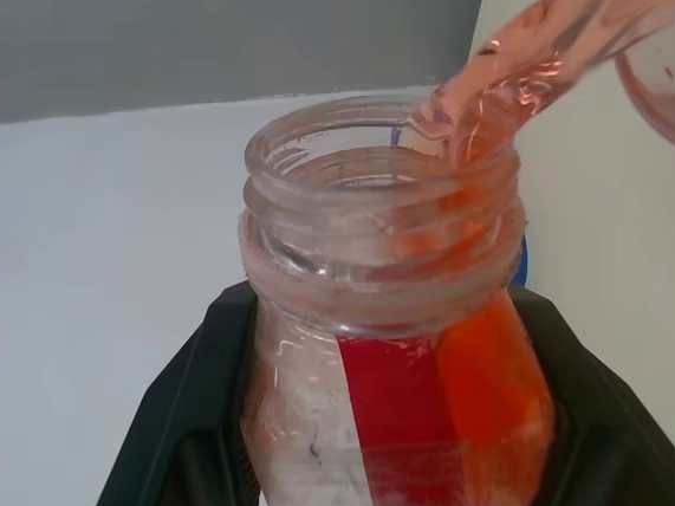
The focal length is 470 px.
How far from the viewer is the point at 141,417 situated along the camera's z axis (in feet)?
0.206

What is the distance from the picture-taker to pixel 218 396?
0.206ft

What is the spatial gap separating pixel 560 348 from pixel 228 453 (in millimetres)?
50

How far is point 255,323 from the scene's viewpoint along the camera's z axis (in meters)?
0.073

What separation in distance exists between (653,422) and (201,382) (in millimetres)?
62

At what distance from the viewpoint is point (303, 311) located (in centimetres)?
6.8

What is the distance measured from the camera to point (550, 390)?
65mm

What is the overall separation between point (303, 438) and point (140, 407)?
0.023m

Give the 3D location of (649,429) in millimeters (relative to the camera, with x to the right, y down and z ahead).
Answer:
(42, 24, 63)

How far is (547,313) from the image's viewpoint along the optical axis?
75 mm

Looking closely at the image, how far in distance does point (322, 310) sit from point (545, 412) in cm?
3.3

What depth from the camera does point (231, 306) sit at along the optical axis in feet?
0.247

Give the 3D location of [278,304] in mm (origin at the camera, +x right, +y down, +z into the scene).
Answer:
(-9, 8, 69)

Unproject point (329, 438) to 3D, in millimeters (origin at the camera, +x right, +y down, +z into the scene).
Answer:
(-1, 25, 64)

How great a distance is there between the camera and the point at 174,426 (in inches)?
2.36

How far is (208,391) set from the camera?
64mm
